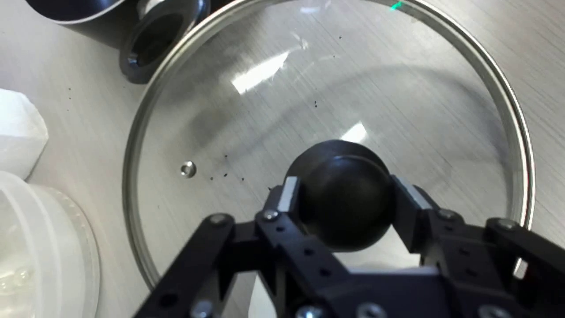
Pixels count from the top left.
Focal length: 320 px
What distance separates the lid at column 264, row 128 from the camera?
303mm.

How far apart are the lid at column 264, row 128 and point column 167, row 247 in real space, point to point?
160mm.

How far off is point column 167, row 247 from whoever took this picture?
334mm.

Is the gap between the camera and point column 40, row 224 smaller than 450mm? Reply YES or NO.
YES.

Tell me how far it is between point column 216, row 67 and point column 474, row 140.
241mm.

